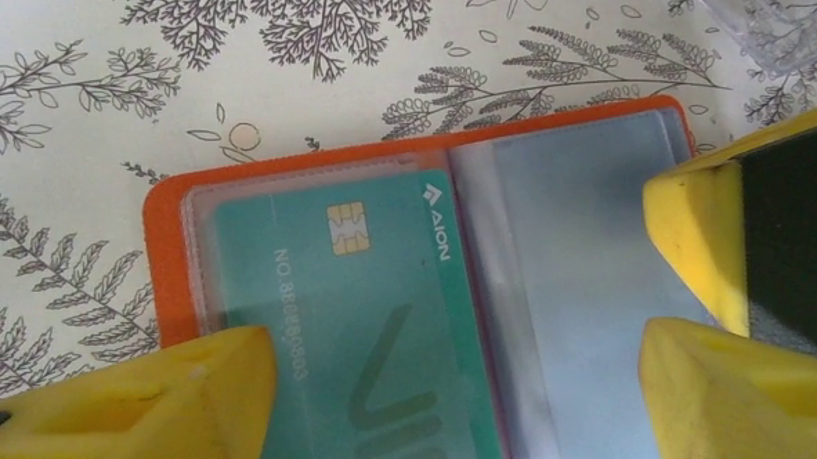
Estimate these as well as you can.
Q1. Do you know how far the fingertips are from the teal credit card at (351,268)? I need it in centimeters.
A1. 3.7 cm

